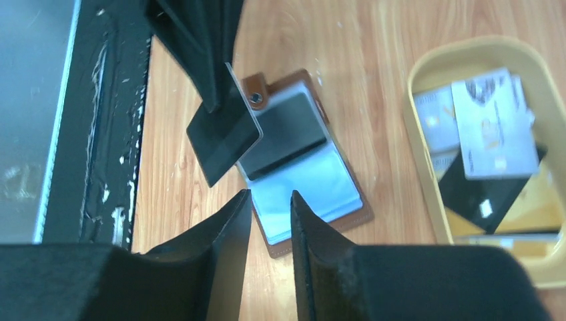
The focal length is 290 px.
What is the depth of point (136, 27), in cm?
37.9
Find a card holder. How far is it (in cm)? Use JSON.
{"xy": [262, 93], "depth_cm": 26.6}
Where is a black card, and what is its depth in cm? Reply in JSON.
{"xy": [480, 200], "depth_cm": 23.2}
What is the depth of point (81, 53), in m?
0.385
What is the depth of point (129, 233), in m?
0.314
